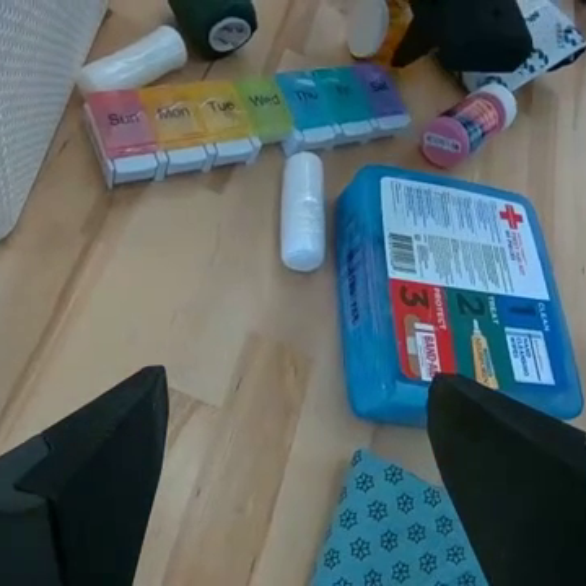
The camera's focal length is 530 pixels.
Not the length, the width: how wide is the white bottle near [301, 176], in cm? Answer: It's about 2.6 cm across.
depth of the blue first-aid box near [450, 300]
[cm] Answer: Its depth is about 30.1 cm.
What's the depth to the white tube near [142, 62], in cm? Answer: Estimated at 33.8 cm.
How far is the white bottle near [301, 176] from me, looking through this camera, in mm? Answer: About 336 mm.
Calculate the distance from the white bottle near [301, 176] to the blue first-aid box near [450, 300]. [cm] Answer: 11.9 cm
